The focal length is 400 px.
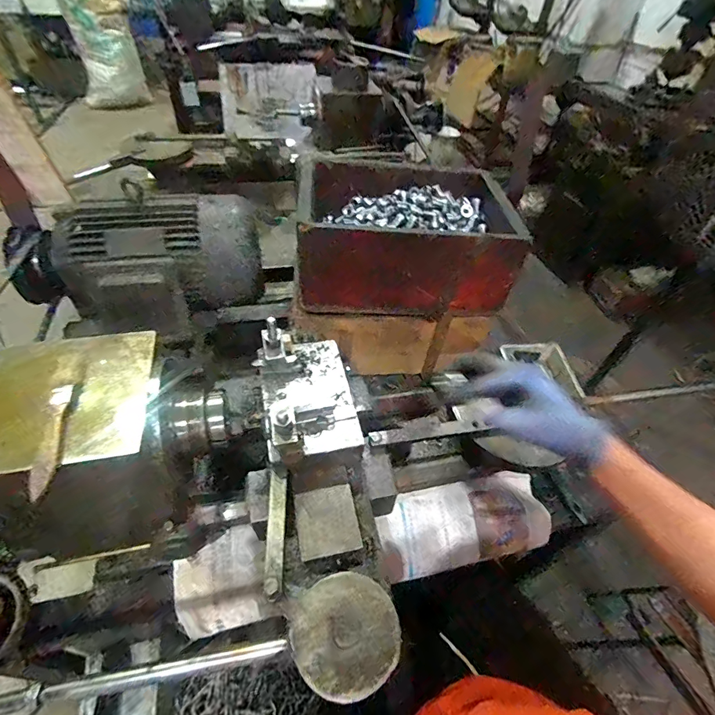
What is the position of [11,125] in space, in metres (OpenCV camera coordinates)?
(-0.570, -0.384, 0.666)

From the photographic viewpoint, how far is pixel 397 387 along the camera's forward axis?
798 millimetres

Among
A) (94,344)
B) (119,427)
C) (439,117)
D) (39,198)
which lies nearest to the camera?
(119,427)

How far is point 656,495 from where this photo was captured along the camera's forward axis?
0.353 m

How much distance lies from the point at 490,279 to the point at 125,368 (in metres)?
0.526

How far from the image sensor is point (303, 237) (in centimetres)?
58.3

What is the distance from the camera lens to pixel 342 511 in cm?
46.8

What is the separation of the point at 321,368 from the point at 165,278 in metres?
0.276

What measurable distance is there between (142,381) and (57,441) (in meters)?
0.087

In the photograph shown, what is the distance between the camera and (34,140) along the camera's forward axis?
2.275ft

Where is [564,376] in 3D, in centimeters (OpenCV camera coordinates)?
(42.9, 3.9, 83.6)

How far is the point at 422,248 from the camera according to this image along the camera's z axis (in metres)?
0.598

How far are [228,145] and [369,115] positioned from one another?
425 mm

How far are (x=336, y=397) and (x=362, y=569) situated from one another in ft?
0.662

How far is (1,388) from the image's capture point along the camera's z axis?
1.249ft

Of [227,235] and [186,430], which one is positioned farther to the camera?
[227,235]

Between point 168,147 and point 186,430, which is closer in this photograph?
point 186,430

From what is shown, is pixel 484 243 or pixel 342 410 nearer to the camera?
pixel 342 410

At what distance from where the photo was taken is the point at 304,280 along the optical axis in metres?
0.631

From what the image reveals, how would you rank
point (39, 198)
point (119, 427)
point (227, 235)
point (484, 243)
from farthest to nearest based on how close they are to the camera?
1. point (39, 198)
2. point (227, 235)
3. point (484, 243)
4. point (119, 427)

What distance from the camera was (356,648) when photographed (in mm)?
372

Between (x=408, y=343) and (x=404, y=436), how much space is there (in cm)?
24.1

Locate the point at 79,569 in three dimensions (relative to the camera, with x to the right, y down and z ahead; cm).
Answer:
(-36.9, 28.1, 53.5)
